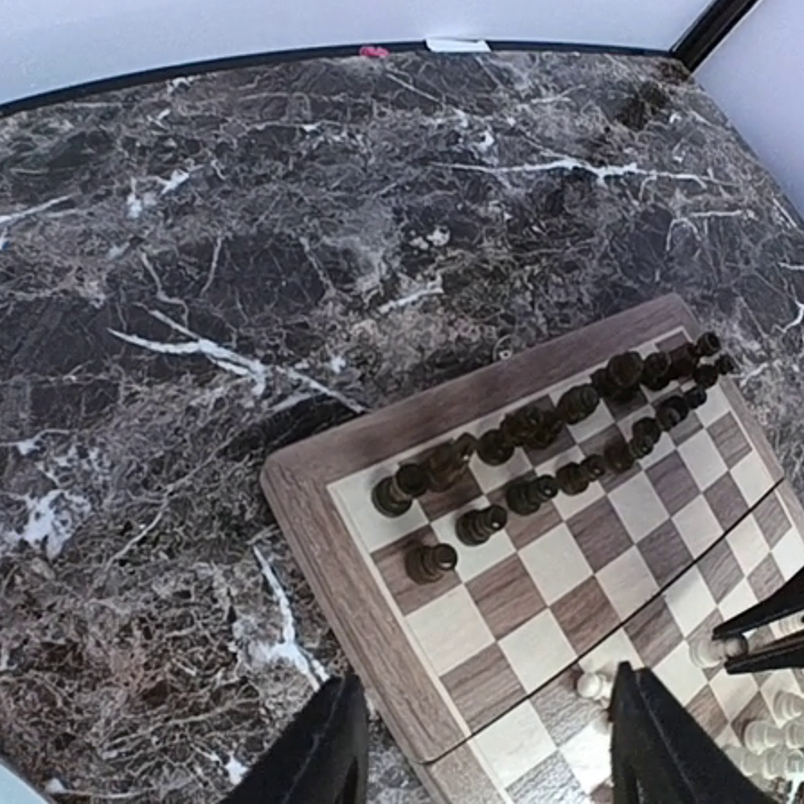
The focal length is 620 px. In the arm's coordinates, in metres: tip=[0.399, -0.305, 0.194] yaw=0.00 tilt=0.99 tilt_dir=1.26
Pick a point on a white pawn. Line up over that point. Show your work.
White pawn: at (761, 736)
Where the gripper would land: (311, 687)
Gap right in the picture ≈ 0.227 m
Gap up in the picture ≈ -0.039 m
Picture right, in the arm's axes = (cos(yaw), sin(yaw)) = (cos(0.00), sin(0.00)) = (1.000, 0.000)
Picture up, in the arm's axes = (-sin(yaw), cos(yaw)) = (0.000, 1.000)
Move = gap right * picture right + gap up * picture up = 0.227 * (1.000, 0.000) + (-0.039) * (0.000, 1.000) = (0.227, -0.039) m
Target = tip + move = (0.399, -0.305) + (0.227, -0.039) = (0.626, -0.344) m
Length of the move = sqrt(0.227^2 + (-0.039)^2) = 0.230 m
Lined up before moving (within 0.02 m)? 0.230 >= 0.02, so no
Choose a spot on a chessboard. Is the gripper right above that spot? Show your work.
Chessboard: at (625, 569)
Where the gripper would land: (311, 687)
Gap right in the picture ≈ 0.146 m
Gap up in the picture ≈ 0.058 m
Picture right, in the arm's axes = (cos(yaw), sin(yaw)) = (cos(0.00), sin(0.00)) = (1.000, 0.000)
Picture up, in the arm's axes = (-sin(yaw), cos(yaw)) = (0.000, 1.000)
Move = gap right * picture right + gap up * picture up = 0.146 * (1.000, 0.000) + 0.058 * (0.000, 1.000) = (0.146, 0.058) m
Target = tip + move = (0.399, -0.305) + (0.146, 0.058) = (0.545, -0.247) m
Length of the move = sqrt(0.146^2 + 0.058^2) = 0.157 m
Lined up (within 0.02 m)? 0.157 >= 0.02, so no
